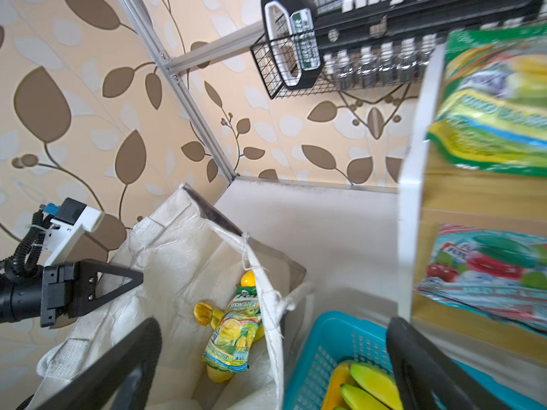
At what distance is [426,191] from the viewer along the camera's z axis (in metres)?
0.155

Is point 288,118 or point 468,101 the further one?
point 288,118

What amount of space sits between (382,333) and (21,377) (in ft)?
2.680

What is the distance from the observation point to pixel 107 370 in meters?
0.063

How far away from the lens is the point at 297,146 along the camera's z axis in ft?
2.271

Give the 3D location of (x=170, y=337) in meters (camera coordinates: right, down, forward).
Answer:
(-0.181, 0.219, 0.413)

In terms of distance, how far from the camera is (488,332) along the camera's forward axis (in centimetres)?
22.7

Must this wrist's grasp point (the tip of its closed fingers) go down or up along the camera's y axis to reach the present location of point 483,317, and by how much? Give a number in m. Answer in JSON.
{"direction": "down", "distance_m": 0.060}

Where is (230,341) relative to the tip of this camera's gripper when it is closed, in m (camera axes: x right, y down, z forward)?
(-0.074, 0.171, 0.306)

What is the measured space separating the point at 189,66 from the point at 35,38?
0.328m

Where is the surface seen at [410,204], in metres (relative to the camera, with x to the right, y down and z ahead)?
(0.087, 0.000, 0.146)

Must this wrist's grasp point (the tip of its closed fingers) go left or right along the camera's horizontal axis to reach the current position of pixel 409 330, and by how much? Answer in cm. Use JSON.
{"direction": "right", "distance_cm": 5.3}

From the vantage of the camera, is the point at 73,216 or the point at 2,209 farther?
the point at 2,209

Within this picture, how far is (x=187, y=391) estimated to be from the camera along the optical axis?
1.394 ft

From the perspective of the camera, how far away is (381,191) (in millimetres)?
615

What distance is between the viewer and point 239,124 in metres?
0.756

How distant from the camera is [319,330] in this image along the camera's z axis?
34.2 centimetres

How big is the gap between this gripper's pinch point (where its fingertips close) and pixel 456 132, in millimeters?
170

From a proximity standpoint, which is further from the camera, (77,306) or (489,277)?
(77,306)

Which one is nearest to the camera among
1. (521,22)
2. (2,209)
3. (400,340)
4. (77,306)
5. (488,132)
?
(400,340)

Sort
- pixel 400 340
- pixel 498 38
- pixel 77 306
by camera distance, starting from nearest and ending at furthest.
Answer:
pixel 400 340 < pixel 498 38 < pixel 77 306

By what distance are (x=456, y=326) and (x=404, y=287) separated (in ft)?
0.273

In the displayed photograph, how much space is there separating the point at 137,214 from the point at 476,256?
2.627 feet

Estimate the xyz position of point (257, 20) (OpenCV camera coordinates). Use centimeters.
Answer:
(-3.4, -37.9, 49.5)

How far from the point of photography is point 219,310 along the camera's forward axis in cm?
49.2

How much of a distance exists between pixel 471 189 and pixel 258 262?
8.44 inches

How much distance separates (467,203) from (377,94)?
1.364 ft
